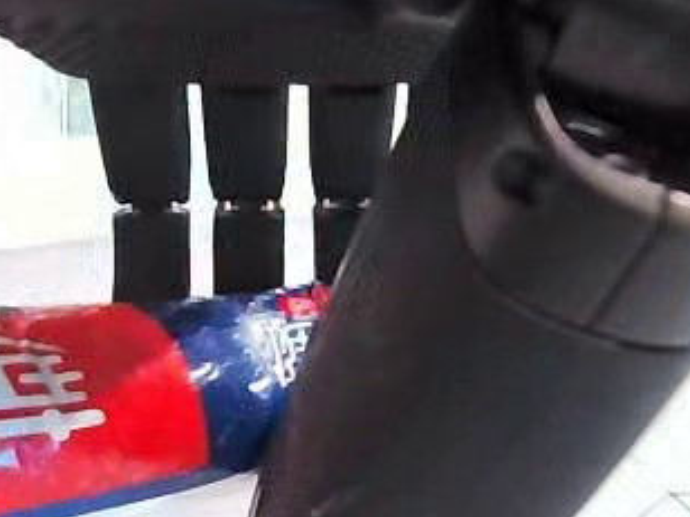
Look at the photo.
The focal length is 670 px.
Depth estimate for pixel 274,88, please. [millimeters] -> 115 mm
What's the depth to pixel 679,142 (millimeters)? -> 62 mm
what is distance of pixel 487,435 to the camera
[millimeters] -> 67 mm
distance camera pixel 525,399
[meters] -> 0.064 m
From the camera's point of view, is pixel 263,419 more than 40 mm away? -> yep
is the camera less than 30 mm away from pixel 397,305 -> nope
